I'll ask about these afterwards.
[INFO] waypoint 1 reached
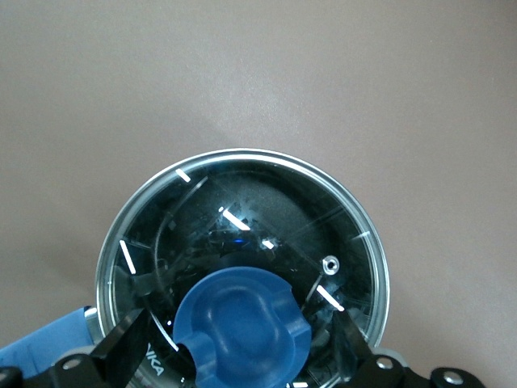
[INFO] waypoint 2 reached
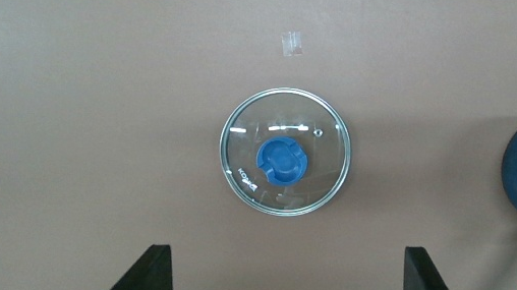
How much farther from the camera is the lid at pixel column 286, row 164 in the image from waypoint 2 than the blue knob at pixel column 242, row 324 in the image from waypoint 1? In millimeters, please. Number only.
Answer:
330
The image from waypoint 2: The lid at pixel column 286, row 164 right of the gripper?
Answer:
no
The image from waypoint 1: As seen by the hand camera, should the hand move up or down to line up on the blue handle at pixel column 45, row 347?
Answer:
down
